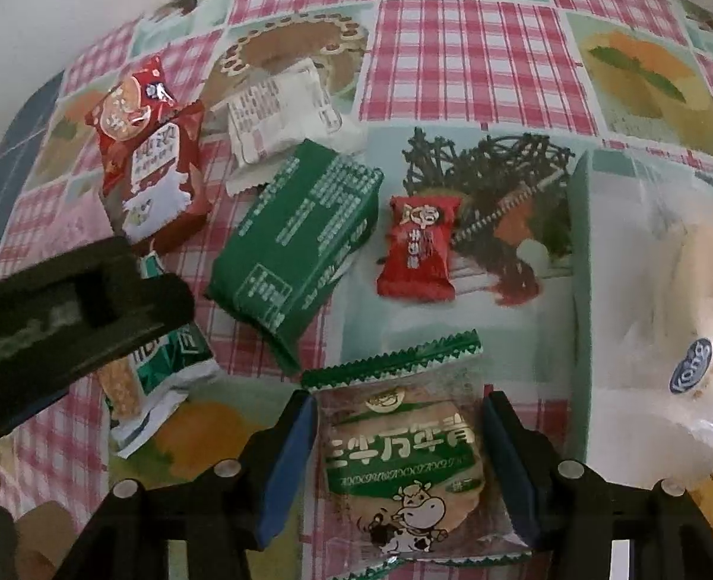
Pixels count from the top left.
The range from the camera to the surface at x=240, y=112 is 16.4 cm.
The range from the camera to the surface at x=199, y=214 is 15.5 cm.
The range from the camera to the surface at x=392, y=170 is 15.6 cm.
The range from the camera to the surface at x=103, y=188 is 18.4 cm.
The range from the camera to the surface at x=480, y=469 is 9.1 cm.
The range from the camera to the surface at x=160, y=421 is 11.8 cm.
